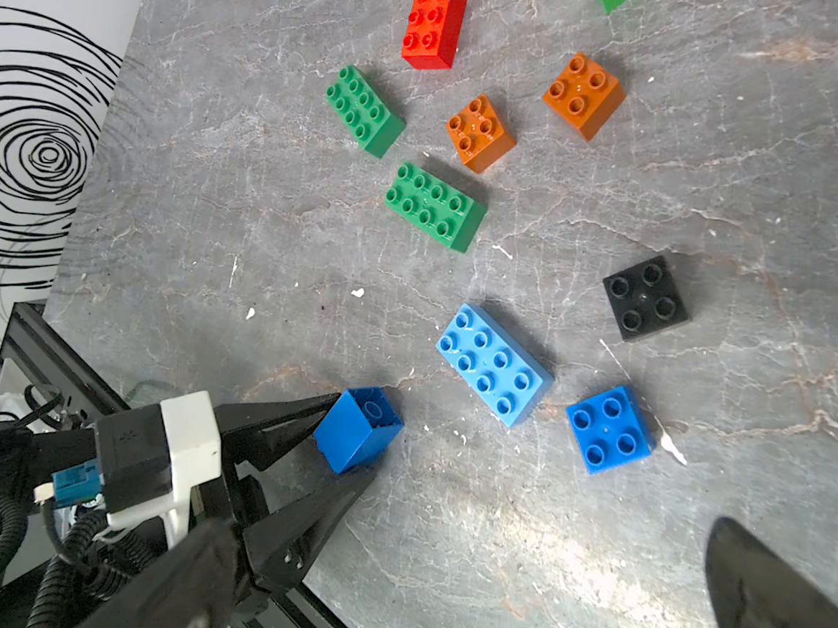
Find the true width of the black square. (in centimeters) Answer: 3.2 centimetres
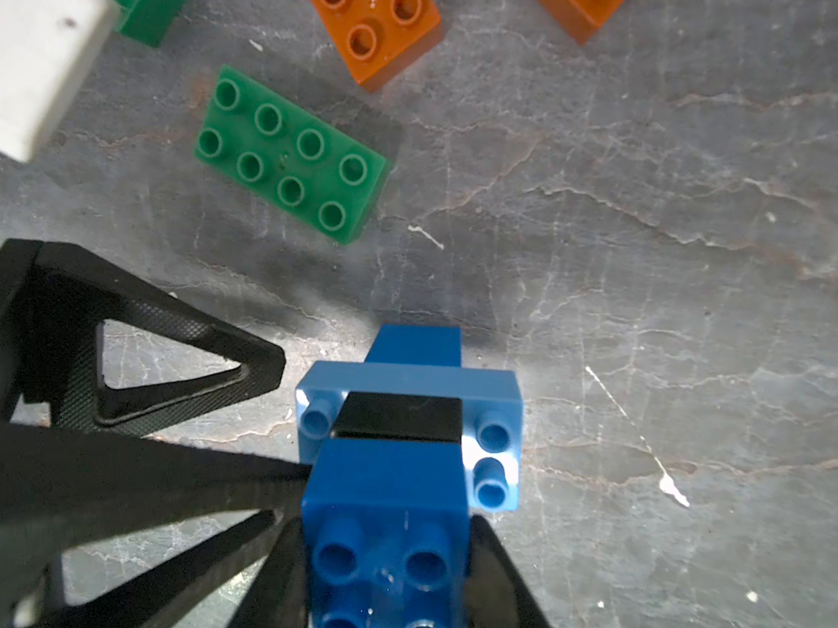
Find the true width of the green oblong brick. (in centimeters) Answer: 3.1 centimetres
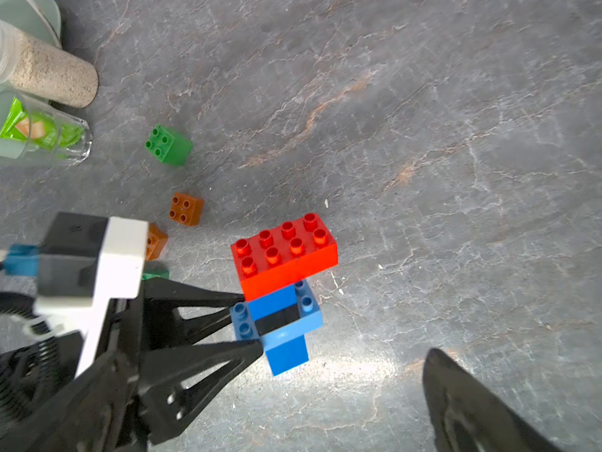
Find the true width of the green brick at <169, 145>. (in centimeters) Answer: 4.8 centimetres
